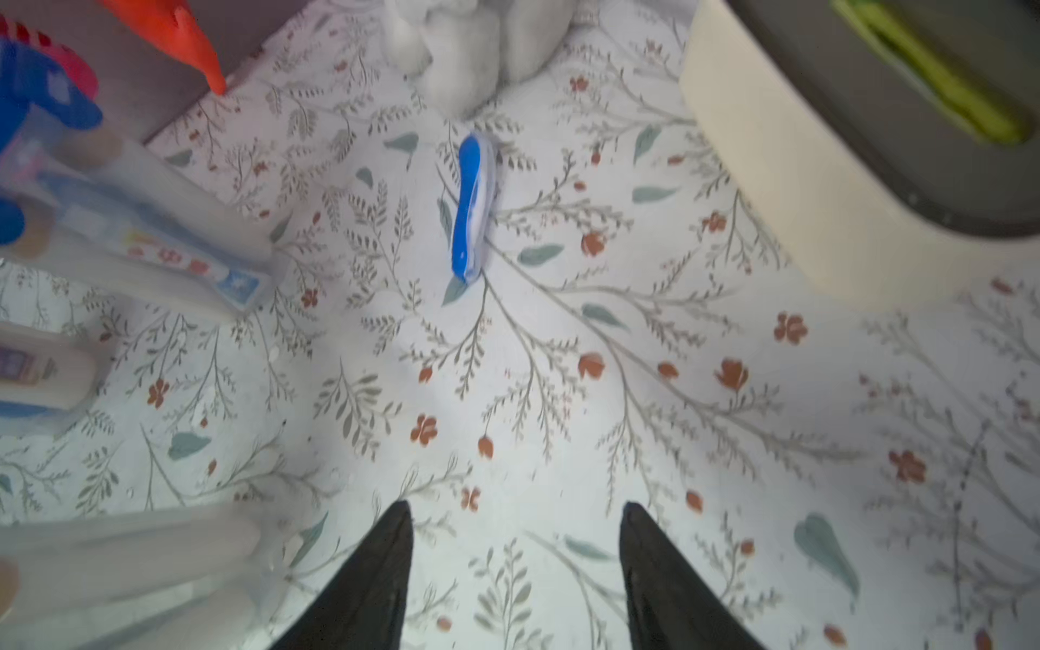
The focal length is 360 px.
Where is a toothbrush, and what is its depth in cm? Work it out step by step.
Position in the image: (478, 147)
Endpoints: (468, 283), (479, 132)
Apparent size = √((479 − 468)² + (283 − 132)²) = 151 px
Actual size ≈ 10.1 cm
Distance = focal length × actual size / apparent size = 360 × 10.1 / 151 = 24.1 cm
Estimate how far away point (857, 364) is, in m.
0.19
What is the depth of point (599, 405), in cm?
20.5
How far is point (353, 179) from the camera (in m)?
0.29
